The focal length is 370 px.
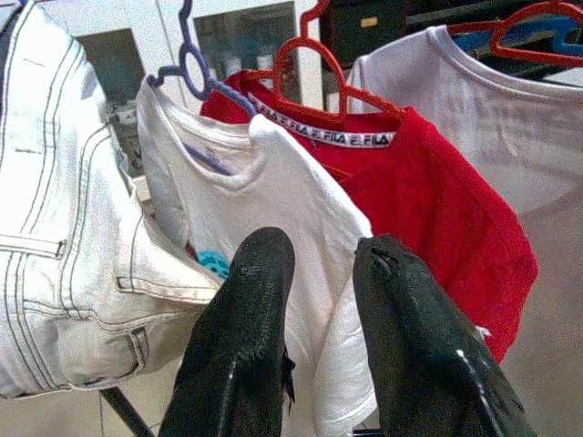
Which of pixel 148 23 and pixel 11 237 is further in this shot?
pixel 148 23

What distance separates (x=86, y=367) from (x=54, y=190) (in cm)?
13.0

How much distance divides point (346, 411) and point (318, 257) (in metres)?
0.13

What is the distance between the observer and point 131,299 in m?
0.23

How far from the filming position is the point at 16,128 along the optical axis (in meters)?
0.23

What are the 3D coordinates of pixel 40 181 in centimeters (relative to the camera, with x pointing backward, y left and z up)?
(-23.6, 16.5, 2.3)

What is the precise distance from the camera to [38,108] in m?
0.24

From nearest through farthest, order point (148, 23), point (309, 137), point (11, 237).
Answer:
1. point (11, 237)
2. point (309, 137)
3. point (148, 23)

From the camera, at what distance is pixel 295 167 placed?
245 millimetres

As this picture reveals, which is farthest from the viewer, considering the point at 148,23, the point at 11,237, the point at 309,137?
the point at 148,23

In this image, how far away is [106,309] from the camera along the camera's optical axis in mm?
233

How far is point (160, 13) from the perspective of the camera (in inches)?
30.05

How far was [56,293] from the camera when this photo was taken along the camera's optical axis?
0.23 meters

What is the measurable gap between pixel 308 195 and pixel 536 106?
0.21m

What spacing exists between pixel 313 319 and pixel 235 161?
0.14m

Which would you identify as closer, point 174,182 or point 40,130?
point 40,130

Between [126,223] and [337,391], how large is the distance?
0.20 metres

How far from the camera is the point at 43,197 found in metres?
0.23

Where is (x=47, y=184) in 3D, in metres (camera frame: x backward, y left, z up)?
(-0.236, 0.161, 0.022)

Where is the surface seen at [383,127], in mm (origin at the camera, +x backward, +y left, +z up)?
(-288, -67, 70)

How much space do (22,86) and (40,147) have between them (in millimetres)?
39

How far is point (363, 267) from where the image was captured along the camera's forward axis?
90 mm

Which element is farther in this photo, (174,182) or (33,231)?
(174,182)
